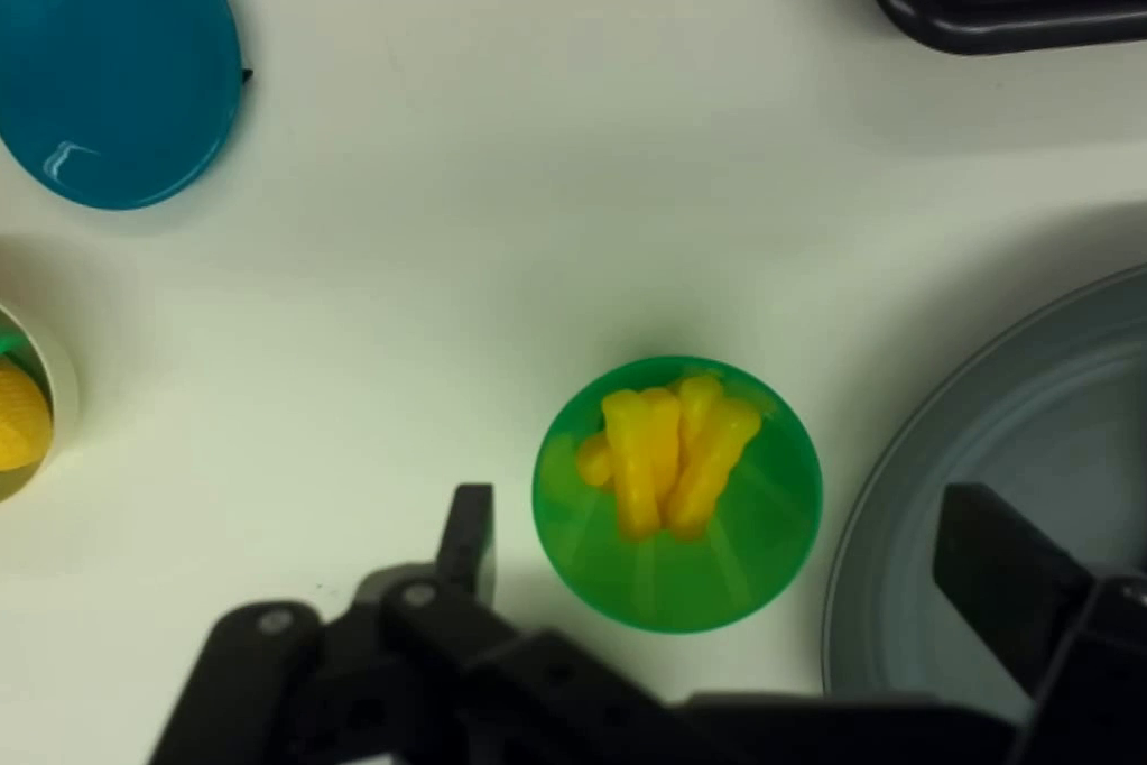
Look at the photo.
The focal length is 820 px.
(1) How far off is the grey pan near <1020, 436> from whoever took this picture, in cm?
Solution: 27.7 centimetres
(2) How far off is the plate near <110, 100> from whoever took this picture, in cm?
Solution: 28.9 centimetres
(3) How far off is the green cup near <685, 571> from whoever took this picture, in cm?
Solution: 24.0 centimetres
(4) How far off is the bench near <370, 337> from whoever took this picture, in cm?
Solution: 30.1 centimetres
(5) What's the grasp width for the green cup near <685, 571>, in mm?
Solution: 80 millimetres
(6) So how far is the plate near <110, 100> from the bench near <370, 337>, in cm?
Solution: 12.1 centimetres
